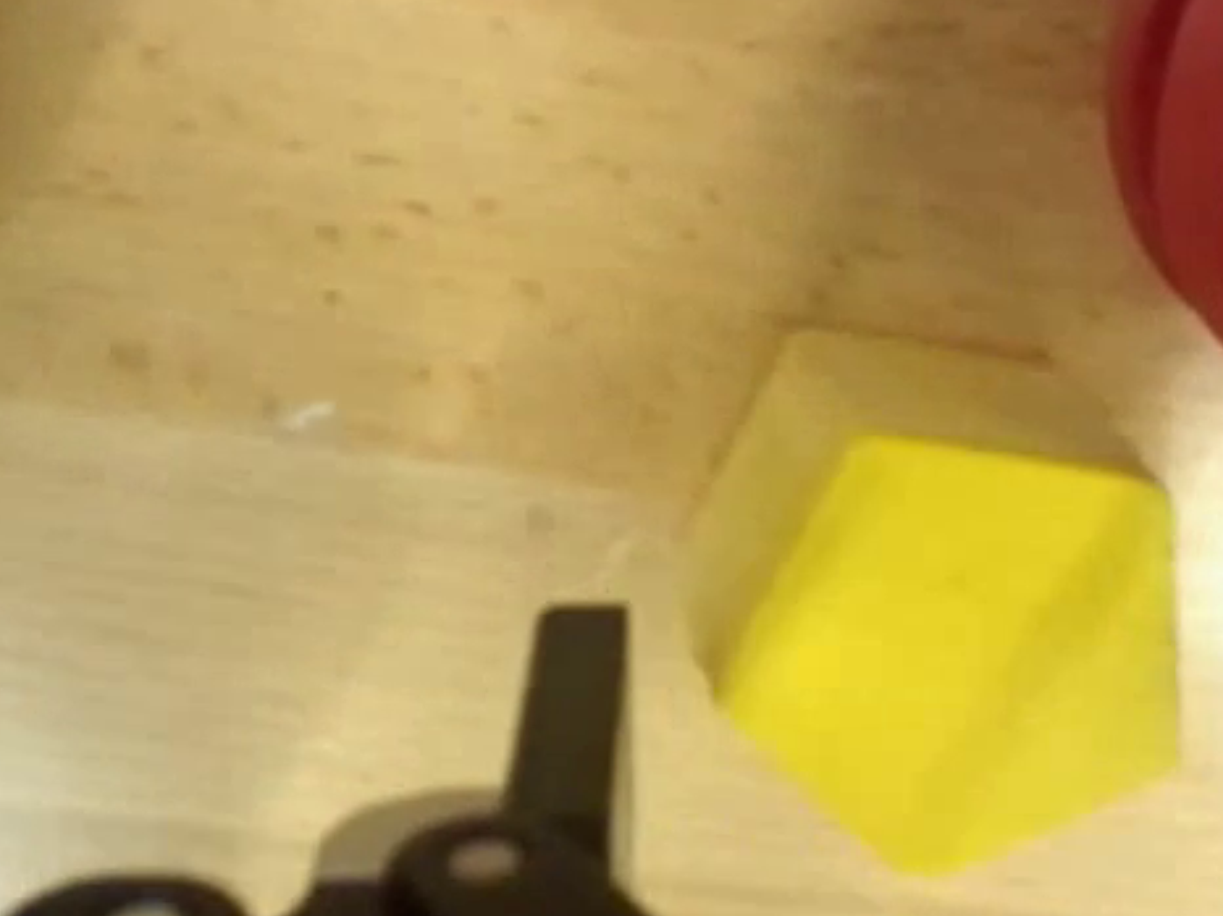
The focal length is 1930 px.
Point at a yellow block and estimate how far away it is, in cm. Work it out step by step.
Location: (935, 523)
Opposite edges: (688, 602), (1174, 602)
Span in the image = 1174 - 688 = 486 px
True span ~ 4.4 cm
Depth = focal length * true span / span in the image = 1930 * 4.4 / 486 = 17.5 cm
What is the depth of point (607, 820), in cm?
13.0
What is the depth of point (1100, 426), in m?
0.178
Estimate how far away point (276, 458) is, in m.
0.190
